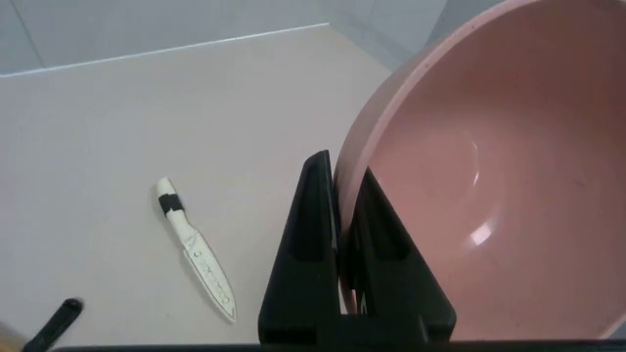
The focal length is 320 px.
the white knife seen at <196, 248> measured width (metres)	0.027
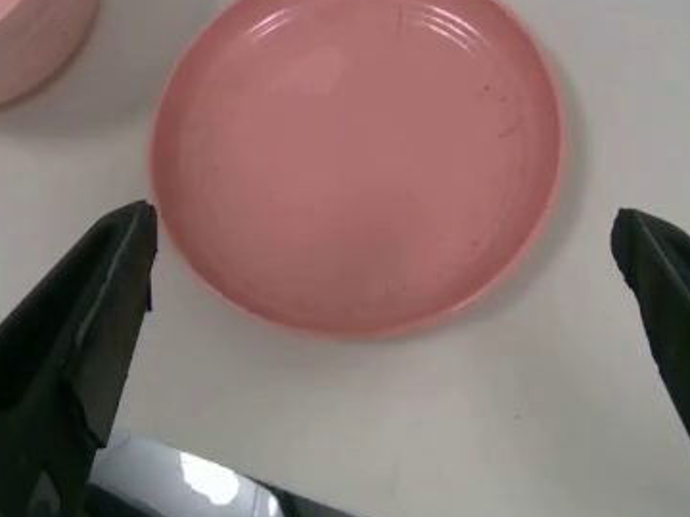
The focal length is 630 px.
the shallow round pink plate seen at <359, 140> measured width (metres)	0.180
